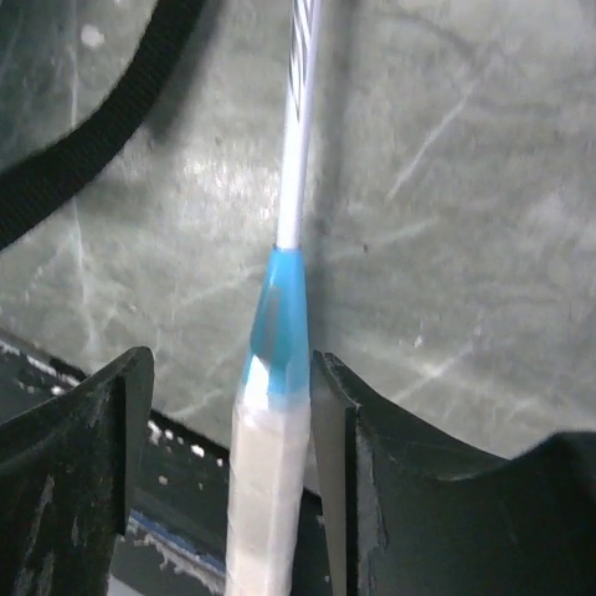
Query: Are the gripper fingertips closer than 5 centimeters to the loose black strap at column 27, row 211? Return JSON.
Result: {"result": false}
